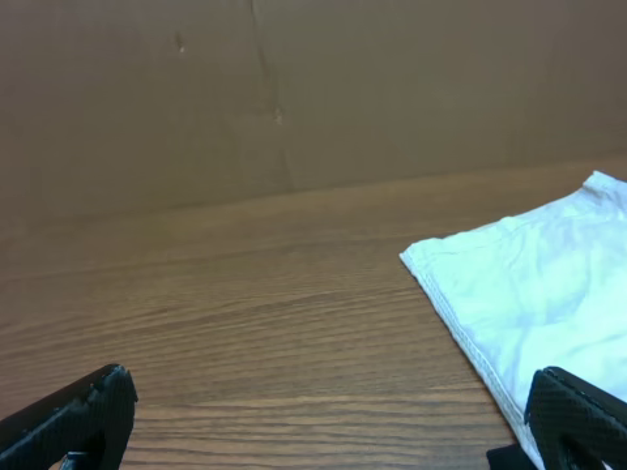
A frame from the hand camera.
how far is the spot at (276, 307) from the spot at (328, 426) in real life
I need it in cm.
That's roughly 14.4 cm.
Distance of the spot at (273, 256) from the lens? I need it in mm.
Roughly 490 mm.
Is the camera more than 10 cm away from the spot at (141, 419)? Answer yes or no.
Yes
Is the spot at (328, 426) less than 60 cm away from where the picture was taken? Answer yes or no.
Yes
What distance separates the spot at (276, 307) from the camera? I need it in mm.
Somewhere near 408 mm.
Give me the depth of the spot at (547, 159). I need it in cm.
Roughly 58.1 cm.
